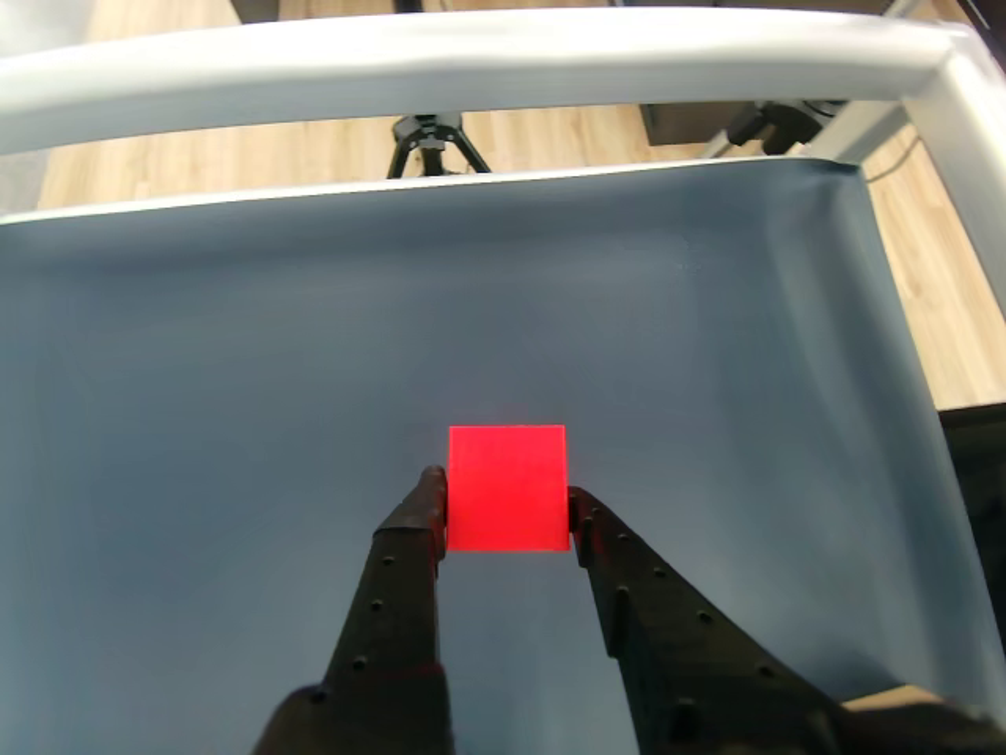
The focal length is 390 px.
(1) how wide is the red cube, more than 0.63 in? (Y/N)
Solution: Y
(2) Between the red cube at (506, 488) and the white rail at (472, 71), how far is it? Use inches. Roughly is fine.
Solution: 7
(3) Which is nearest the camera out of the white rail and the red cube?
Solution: red cube
